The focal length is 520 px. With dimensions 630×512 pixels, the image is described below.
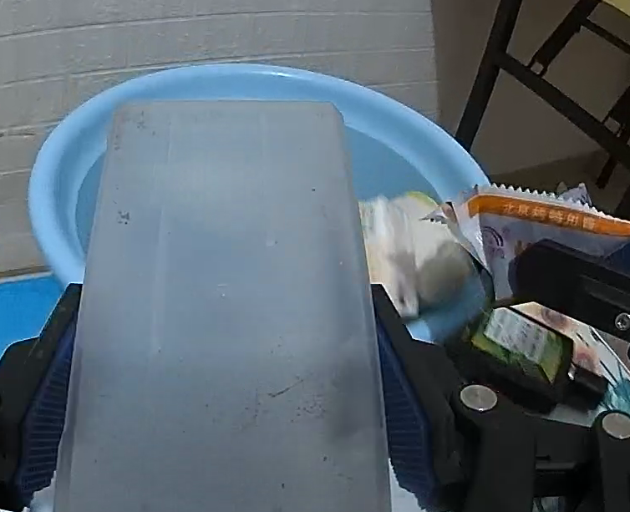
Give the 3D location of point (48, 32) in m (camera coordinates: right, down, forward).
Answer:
(-0.365, -0.304, 0.589)

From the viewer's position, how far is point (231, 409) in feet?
0.289

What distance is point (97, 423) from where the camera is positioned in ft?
0.267

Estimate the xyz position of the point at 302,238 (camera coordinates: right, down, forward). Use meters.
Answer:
(-0.003, -0.004, 0.105)

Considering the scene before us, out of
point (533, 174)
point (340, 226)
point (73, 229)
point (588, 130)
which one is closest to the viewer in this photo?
point (340, 226)

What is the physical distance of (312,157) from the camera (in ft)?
0.376

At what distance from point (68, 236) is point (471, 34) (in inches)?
38.38

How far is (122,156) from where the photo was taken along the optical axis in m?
0.106

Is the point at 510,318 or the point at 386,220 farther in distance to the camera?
the point at 510,318

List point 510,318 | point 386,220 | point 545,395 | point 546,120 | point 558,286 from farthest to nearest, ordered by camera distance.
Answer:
point 546,120 > point 510,318 > point 545,395 > point 386,220 > point 558,286

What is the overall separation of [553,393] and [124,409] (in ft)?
0.887

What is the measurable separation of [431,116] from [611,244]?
98.3 cm

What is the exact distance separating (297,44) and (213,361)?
2.609 feet

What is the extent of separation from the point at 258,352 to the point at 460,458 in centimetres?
4.1

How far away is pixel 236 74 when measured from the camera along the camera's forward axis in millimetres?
344

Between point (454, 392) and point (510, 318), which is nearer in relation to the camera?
point (454, 392)

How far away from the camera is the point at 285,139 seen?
116 millimetres

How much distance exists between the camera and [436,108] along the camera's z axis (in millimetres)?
1066

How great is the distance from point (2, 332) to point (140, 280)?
0.751 ft

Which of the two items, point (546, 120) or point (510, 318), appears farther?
point (546, 120)

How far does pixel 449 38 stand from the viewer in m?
0.940

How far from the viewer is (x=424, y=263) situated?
0.207 m

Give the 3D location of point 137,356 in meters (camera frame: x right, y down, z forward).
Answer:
(-0.031, 0.019, 0.088)
